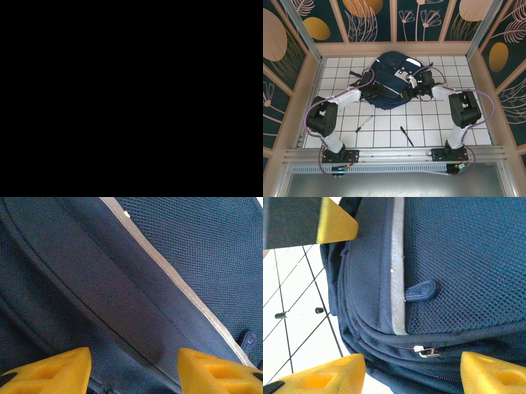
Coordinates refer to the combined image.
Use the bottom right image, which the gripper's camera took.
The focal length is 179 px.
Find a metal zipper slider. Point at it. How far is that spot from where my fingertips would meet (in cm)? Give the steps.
Where the fingertips would meet: pixel (411, 362), depth ≈ 9.3 cm
Metal zipper slider: pixel (427, 352), depth ≈ 11.7 cm
Forward = object depth − fingertip depth = 11.7 − 9.3 = 2.4 cm
Right of the fingertips ≈ 1.1 cm
Down from the fingertips ≈ 0.2 cm
Total distance = √(forward² + right² + down²) = √(2.4² + 1.1² + 0.2²) = 2.6 cm
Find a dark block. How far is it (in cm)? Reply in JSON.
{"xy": [292, 219], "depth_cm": 12.0}
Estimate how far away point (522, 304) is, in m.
0.089
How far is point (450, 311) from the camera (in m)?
0.107
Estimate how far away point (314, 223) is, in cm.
12.6
